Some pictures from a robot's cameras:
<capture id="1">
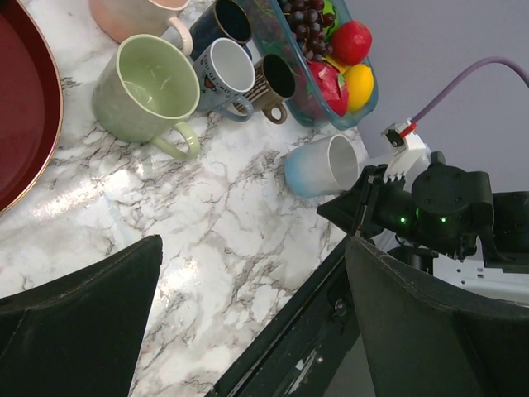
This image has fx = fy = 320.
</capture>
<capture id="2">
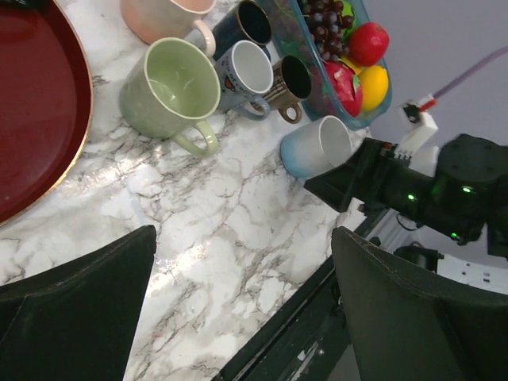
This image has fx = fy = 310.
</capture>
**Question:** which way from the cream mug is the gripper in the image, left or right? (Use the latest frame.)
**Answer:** right

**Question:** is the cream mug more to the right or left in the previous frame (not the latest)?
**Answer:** left

